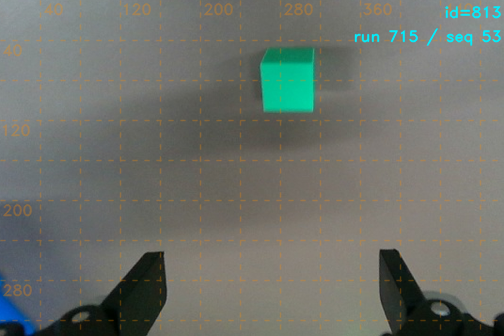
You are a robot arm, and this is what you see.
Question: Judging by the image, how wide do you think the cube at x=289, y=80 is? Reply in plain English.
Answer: Around 3.7 centimeters, I'd say.

